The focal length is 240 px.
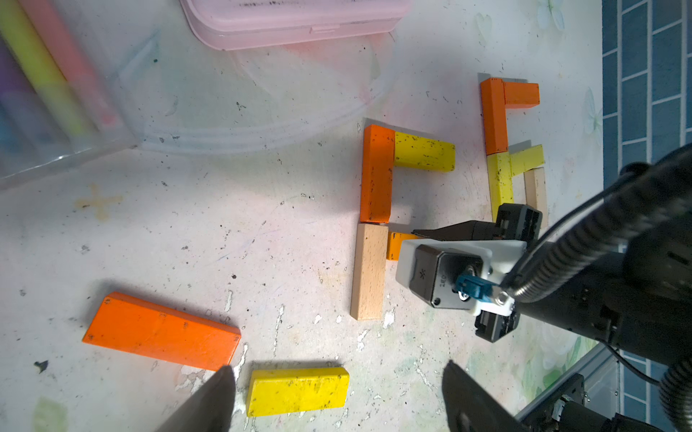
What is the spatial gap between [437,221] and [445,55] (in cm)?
18.7

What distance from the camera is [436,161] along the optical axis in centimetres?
27.0

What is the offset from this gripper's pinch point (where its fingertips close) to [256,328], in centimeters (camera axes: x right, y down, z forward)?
(-7.0, 2.7, 11.0)

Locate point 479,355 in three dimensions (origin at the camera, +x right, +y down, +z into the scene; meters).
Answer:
(0.201, 0.166, 0.344)

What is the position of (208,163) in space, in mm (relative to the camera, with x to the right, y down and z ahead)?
(-98, -47, 184)

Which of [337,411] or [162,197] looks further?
[337,411]

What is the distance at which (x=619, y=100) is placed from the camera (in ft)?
1.697

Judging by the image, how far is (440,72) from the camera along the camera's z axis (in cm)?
28.8

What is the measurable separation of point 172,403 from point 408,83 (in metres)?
0.348

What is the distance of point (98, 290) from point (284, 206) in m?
0.134

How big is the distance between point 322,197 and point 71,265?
0.580ft

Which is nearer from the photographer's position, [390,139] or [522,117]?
[390,139]

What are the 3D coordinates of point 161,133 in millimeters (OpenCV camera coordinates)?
(-124, -64, 170)

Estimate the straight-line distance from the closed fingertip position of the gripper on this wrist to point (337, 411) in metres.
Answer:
0.191

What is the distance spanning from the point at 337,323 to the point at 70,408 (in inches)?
7.58

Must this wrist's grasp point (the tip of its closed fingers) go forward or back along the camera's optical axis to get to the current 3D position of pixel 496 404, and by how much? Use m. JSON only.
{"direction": "back", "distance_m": 0.025}

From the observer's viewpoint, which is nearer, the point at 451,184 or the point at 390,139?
the point at 390,139

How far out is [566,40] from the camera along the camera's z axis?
41.9 cm

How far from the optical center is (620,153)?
53.0 cm

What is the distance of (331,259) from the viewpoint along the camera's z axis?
233mm

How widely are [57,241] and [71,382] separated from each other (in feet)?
0.282

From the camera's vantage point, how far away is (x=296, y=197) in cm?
21.5

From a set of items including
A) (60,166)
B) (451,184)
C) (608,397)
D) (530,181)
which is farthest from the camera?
(608,397)

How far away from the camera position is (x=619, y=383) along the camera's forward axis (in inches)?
23.15

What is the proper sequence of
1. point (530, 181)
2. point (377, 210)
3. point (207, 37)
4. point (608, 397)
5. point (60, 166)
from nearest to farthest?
1. point (60, 166)
2. point (207, 37)
3. point (377, 210)
4. point (530, 181)
5. point (608, 397)

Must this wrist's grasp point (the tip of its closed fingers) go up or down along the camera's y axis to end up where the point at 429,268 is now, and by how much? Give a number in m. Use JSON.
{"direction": "up", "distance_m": 0.029}

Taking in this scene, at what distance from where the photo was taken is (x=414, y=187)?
0.276 m
